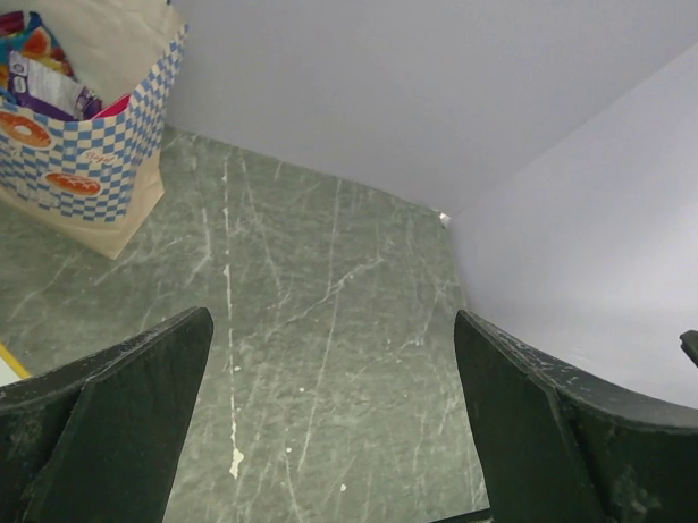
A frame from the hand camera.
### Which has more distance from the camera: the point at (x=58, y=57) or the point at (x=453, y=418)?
point at (x=453, y=418)

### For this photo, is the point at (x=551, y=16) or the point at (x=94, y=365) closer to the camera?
point at (x=94, y=365)

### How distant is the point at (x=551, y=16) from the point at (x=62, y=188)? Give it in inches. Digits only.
29.9

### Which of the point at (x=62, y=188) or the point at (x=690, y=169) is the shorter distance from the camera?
point at (x=62, y=188)

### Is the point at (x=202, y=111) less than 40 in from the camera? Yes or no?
Yes

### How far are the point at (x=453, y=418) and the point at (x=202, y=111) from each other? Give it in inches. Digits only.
29.7

